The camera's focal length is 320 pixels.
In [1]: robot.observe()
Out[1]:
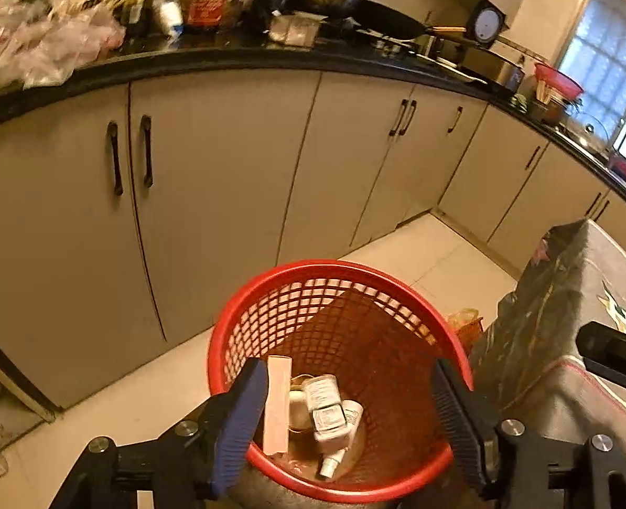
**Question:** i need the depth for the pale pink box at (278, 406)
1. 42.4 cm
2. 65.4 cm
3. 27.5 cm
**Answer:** 3. 27.5 cm

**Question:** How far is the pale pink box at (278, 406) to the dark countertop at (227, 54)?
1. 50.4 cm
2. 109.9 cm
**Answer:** 1. 50.4 cm

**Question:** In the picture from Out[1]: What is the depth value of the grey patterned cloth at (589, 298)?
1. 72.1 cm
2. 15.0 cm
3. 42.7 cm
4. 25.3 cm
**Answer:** 4. 25.3 cm

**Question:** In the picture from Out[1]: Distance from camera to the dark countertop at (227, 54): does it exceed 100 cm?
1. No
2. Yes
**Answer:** 1. No

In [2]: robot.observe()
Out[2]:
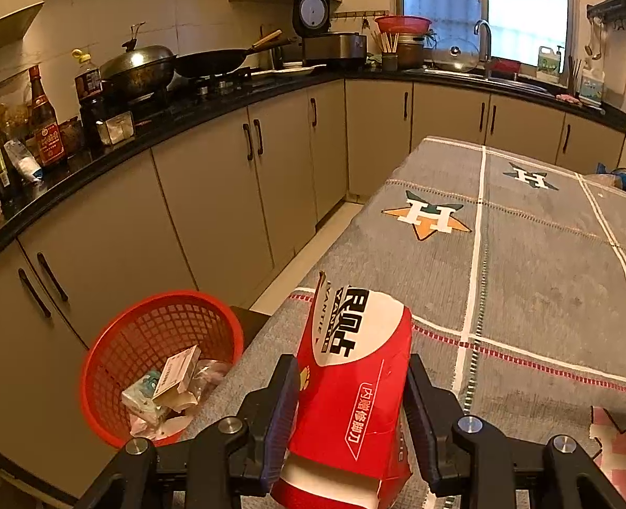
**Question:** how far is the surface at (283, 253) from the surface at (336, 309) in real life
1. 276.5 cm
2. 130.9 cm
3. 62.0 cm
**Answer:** 2. 130.9 cm

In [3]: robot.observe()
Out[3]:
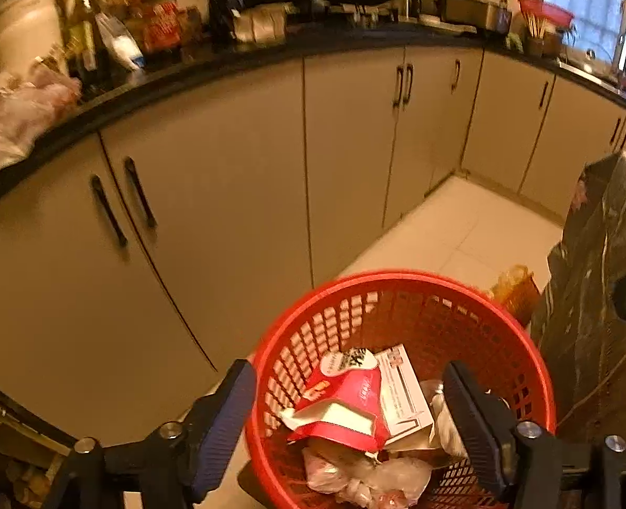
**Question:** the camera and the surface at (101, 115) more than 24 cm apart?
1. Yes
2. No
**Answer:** 1. Yes

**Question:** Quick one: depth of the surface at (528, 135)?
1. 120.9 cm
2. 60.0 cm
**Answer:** 1. 120.9 cm

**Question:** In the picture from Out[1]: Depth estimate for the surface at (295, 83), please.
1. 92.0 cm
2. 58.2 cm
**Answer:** 2. 58.2 cm

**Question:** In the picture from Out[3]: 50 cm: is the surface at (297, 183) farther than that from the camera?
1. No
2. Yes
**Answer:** 2. Yes

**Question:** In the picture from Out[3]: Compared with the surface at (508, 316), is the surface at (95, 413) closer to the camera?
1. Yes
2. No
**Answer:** 2. No

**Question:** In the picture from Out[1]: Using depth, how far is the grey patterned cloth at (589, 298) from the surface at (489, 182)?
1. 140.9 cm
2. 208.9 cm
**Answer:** 1. 140.9 cm

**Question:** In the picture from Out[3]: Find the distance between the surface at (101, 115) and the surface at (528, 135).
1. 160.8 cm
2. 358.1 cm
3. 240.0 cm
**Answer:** 1. 160.8 cm

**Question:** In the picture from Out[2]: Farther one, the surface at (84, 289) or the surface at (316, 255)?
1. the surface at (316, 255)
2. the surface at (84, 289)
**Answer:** 1. the surface at (316, 255)

